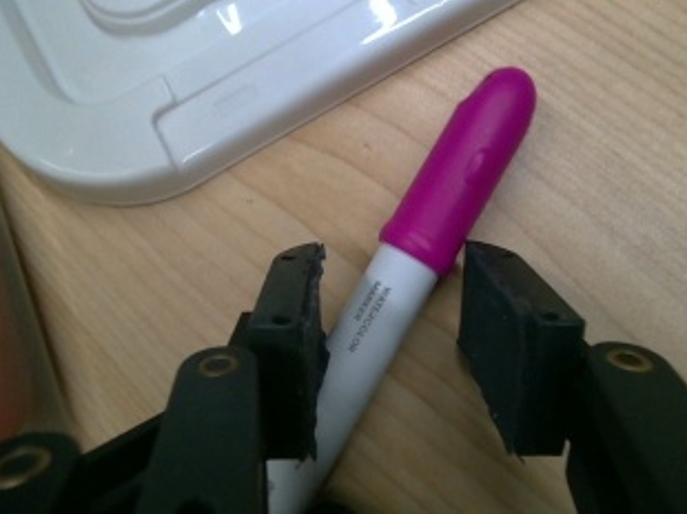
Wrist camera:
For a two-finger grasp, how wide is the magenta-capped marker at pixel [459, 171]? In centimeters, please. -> 1.3
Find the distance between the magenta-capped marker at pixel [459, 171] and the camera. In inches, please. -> 3.4
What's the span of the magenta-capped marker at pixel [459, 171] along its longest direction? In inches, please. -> 1.5
